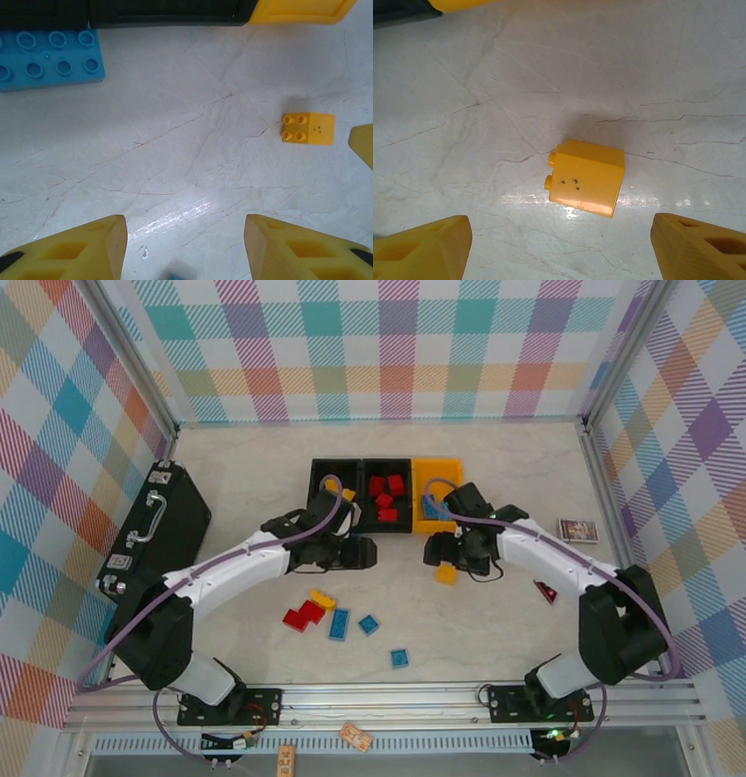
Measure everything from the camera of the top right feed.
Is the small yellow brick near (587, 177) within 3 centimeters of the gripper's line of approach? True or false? true
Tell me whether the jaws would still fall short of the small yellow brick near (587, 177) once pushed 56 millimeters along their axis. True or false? false
